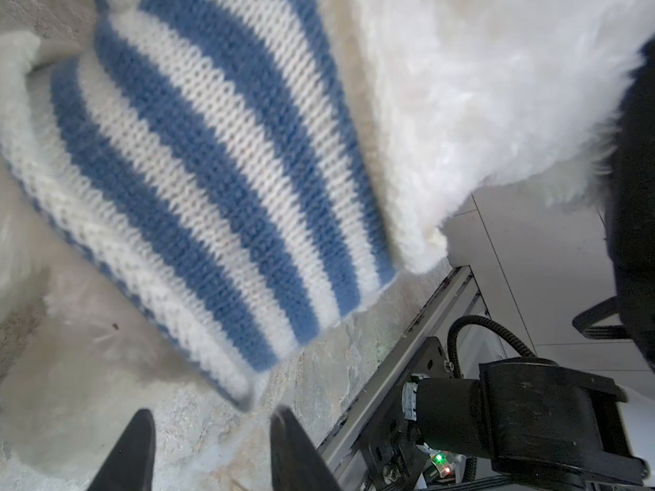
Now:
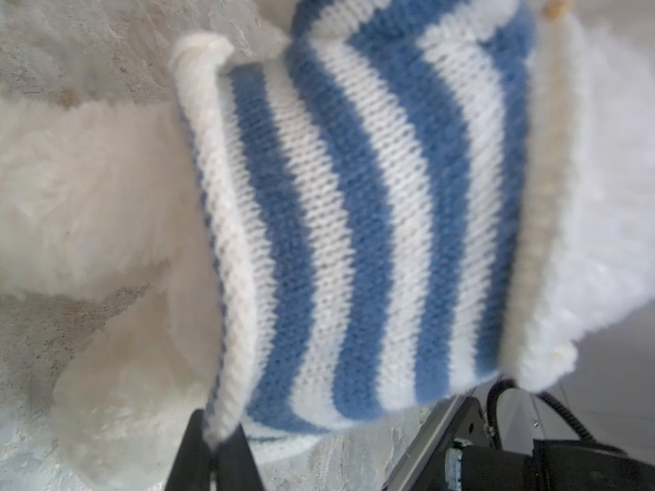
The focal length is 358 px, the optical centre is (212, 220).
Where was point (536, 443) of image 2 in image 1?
[481, 366]
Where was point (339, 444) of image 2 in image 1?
[291, 382]
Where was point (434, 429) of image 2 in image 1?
[393, 368]
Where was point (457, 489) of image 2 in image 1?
[413, 418]
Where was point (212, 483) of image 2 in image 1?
on the gripper
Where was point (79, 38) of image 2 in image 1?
out of view
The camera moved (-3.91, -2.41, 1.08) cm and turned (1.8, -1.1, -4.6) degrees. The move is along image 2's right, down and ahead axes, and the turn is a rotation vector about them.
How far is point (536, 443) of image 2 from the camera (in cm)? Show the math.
Match in image 1: (481, 366)
Lens distortion: small, but non-square pixels can throw off triangulation
Estimated depth ≈ 31.1 cm
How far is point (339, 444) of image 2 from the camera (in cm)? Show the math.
Match in image 1: (291, 382)
Lens distortion: small, but non-square pixels can throw off triangulation
Estimated depth ≈ 28.1 cm
